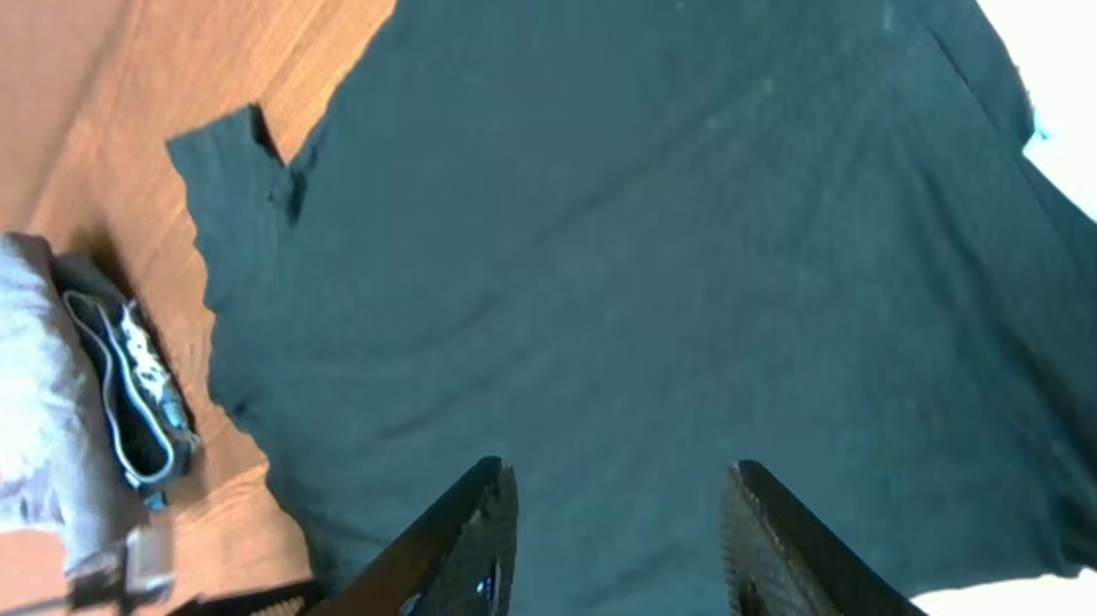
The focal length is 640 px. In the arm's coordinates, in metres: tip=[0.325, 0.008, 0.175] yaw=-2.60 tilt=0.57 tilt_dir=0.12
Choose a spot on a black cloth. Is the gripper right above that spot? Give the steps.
Black cloth: pixel (658, 238)
Spot straight below the gripper: (856, 266)
Error right in the picture ≈ -0.087 m
Error up in the picture ≈ 0.002 m
Picture right, in the arm's axes = (cos(yaw), sin(yaw)) = (cos(-2.60), sin(-2.60)) = (-0.857, -0.516)
Picture up, in the arm's axes = (-sin(yaw), cos(yaw)) = (0.516, -0.857)
Move = error right · picture right + error up · picture up = -0.087 · (-0.857, -0.516) + 0.002 · (0.516, -0.857) = (0.076, 0.043) m
Target = tip + move = (0.325, 0.008) + (0.076, 0.043) = (0.401, 0.051) m
Distance to move = √(0.076² + 0.043²) = 0.087 m
Lined up (within 0.02 m)? 0.087 ≥ 0.02, so no
